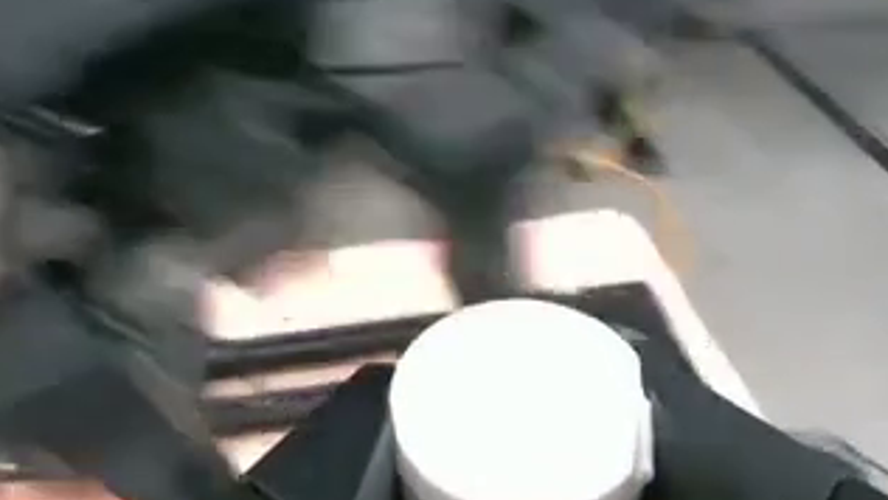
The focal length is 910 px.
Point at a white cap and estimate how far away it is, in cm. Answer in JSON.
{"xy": [515, 394], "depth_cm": 9.2}
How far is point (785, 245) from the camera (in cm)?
213.3
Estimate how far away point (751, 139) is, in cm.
254.1
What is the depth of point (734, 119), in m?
2.635
